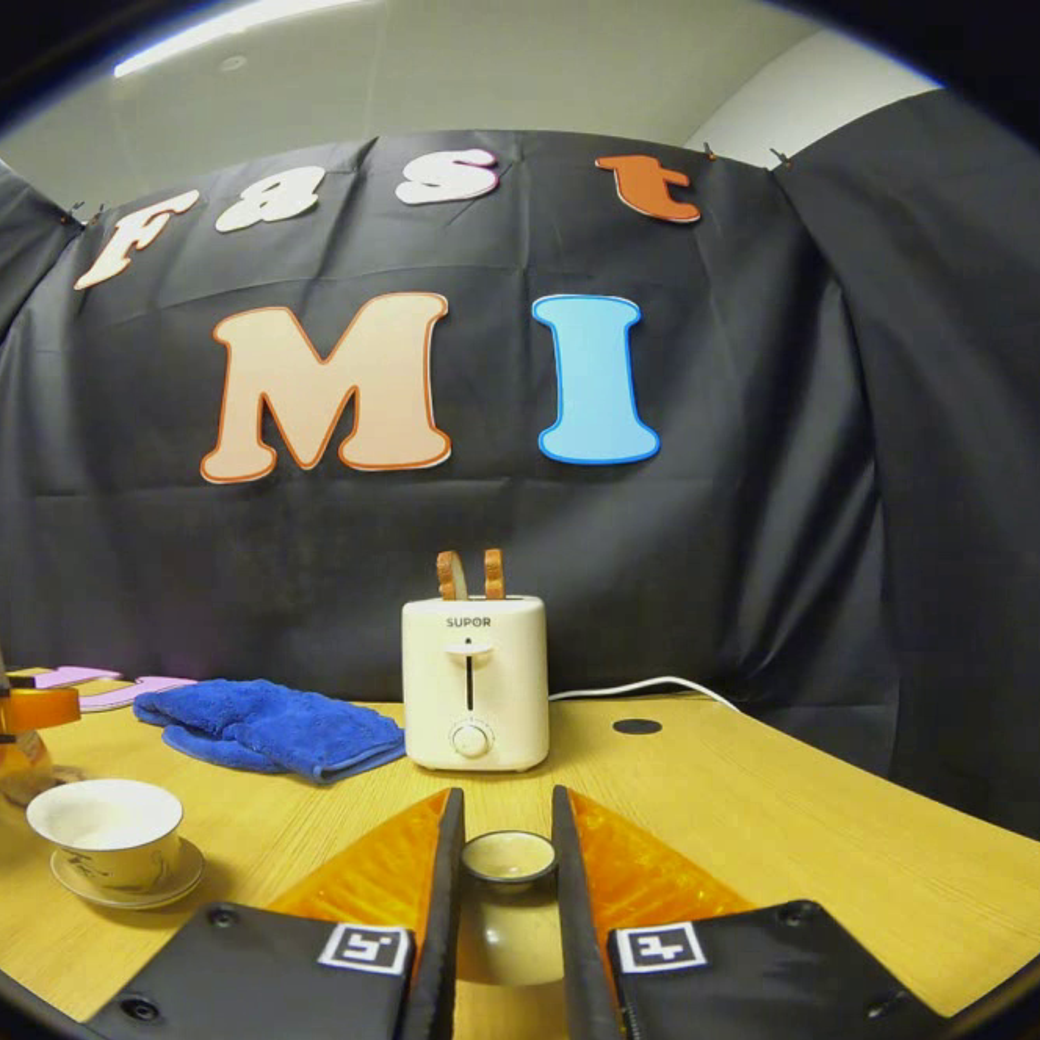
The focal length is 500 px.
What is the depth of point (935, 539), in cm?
51.1
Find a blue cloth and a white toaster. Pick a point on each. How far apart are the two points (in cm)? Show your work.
Blue cloth: pixel (257, 725), depth ≈ 45.3 cm
White toaster: pixel (473, 639), depth ≈ 42.4 cm
Gap across the image ≈ 25.7 cm
Depth gap = 45.3 - 42.4 = 2.9 cm
Straight-line distance = sqrt(gap across the image^2 + depth gap^2) = sqrt(25.7^2 + 2.9^2) = 25.9 cm
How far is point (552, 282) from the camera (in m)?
0.664
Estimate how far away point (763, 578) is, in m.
0.653
